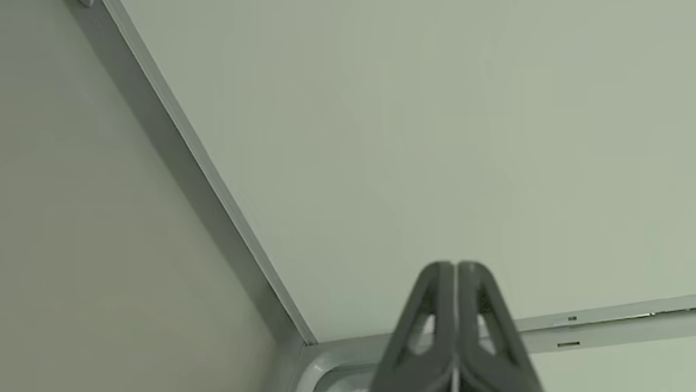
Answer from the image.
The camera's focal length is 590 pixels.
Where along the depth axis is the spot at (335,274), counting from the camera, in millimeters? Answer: Approx. 836 millimeters.
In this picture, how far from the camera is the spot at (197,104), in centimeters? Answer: Approx. 72 centimeters.
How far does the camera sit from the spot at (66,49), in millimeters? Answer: Approx. 691 millimeters.
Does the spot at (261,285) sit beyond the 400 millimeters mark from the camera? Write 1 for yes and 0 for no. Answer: 1
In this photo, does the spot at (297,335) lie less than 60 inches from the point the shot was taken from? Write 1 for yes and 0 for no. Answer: 1
